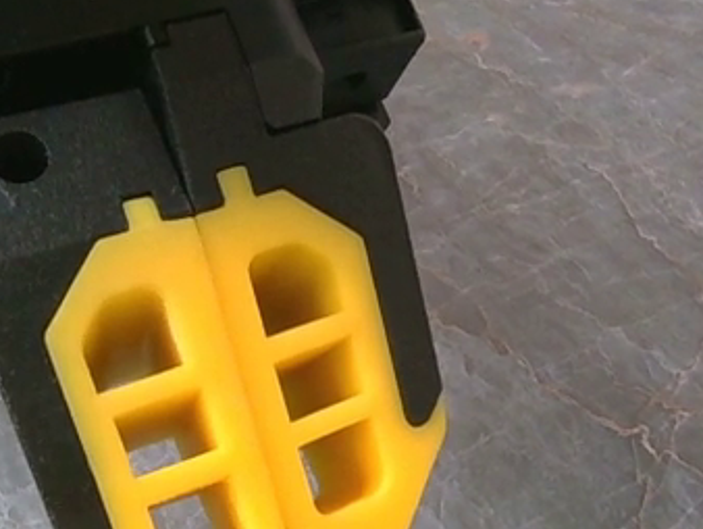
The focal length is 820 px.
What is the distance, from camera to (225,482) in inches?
3.70

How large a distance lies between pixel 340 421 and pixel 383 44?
0.06 meters

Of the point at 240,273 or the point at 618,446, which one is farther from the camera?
the point at 618,446

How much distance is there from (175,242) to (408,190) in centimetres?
29.6

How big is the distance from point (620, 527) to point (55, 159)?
0.21m

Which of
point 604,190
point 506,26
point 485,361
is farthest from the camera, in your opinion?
point 506,26

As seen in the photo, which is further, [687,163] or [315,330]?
[687,163]

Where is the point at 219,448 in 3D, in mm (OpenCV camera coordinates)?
(-15, 21, 93)

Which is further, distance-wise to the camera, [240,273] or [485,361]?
[485,361]

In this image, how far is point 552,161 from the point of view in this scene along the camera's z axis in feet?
1.26

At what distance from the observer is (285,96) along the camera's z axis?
0.10m

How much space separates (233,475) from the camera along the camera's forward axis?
93 millimetres

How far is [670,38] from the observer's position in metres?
0.45

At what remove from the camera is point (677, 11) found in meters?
0.47

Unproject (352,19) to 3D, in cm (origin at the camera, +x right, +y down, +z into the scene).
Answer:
(0.0, -3.8, 13.2)

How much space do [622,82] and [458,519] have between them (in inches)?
10.21

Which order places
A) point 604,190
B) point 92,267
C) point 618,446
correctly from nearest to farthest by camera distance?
point 92,267 → point 618,446 → point 604,190

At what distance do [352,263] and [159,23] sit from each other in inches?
1.39

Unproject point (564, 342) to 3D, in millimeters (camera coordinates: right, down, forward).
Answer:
(78, 29, 303)

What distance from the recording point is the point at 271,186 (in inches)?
3.78

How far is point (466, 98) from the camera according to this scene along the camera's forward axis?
43.1 centimetres

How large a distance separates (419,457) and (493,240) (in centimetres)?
25.3

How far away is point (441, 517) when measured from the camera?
0.839 feet
